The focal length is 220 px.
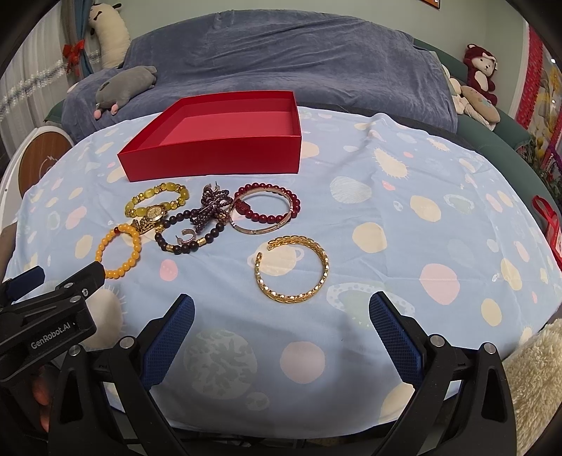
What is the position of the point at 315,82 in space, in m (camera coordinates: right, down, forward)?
(0.153, -0.710, 0.817)

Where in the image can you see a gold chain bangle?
(293, 274)

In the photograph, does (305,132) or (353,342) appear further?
(305,132)

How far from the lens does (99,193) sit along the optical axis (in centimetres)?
23.6

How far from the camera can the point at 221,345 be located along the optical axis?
0.131 metres

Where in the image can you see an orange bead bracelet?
(119,251)

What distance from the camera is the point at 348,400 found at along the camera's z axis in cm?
10.6

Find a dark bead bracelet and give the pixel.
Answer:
(194, 247)

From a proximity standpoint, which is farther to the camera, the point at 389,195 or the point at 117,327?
the point at 389,195

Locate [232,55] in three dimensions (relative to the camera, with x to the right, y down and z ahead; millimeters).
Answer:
(-287, -1052, 915)

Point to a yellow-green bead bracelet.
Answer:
(158,200)

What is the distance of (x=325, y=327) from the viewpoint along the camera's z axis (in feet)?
0.461

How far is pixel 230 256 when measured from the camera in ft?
0.583

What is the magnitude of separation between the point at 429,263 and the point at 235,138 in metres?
0.235

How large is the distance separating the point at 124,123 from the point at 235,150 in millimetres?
518

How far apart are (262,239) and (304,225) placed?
0.041 m

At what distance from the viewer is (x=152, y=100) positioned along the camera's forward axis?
0.755 metres

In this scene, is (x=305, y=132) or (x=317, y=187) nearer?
(x=317, y=187)

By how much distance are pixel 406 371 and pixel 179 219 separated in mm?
218

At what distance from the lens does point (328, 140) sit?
0.319m

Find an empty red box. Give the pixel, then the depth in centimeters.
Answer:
[218,147], 22.1 centimeters

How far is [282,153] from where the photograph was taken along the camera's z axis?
22.9cm

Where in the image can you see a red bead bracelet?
(270, 207)
